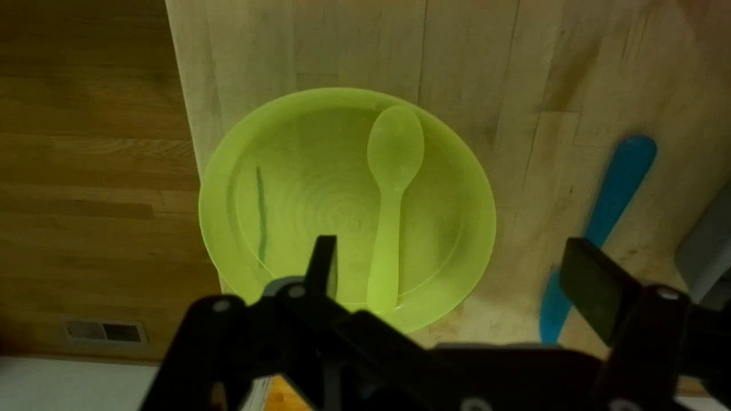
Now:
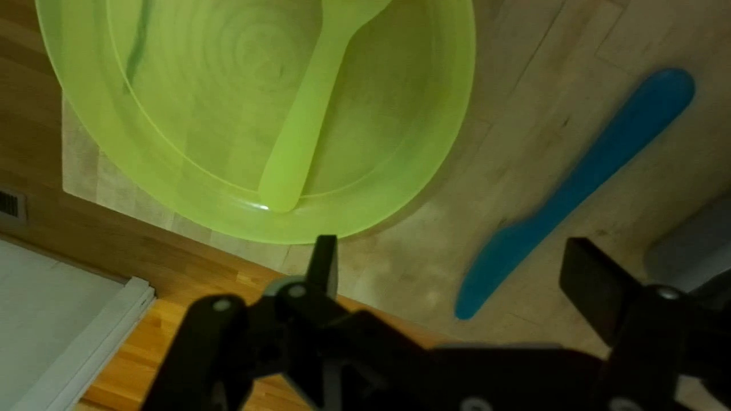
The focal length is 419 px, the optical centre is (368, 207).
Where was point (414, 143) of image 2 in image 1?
[466, 239]
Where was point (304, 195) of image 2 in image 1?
[400, 294]
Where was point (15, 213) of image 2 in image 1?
[137, 339]
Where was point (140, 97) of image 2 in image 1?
[271, 268]
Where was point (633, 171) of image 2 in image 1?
[637, 205]
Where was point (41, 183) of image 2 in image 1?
[151, 307]
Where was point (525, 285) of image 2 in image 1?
hidden
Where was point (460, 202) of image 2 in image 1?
[515, 264]
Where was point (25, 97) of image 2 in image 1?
[120, 242]
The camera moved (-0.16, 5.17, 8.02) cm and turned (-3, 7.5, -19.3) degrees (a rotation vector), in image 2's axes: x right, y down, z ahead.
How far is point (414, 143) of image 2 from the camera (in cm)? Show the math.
Match in image 1: (466, 239)
Lens distortion: small
Corrected for the turn = (466, 239) rotated by (3, -7.5, 19.3) degrees = (398, 238)
Shift in y = 238 - 143 = 95 px
Pixels from centre = 238 - 207 = 31 px
Depth = (focal length * move down - pixels from centre * move ahead) / shift = (419 * 5.17 - 31 * 8.02) / 95 = (2166.23 - 248.62) / 95 = 1917.61 / 95 = 20.2 cm
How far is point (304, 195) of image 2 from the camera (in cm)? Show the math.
Match in image 1: (400, 294)
Lens distortion: small
Corrected for the turn = (400, 294) rotated by (3, -7.5, 19.3) degrees = (319, 268)
Shift in y = 268 - 195 = 73 px
Pixels from centre = 268 - 207 = 61 px
Depth = (focal length * move down - pixels from centre * move ahead) / shift = (419 * 5.17 - 61 * 8.02) / 73 = (2166.23 - 489.22) / 73 = 1677.01 / 73 = 23.0 cm
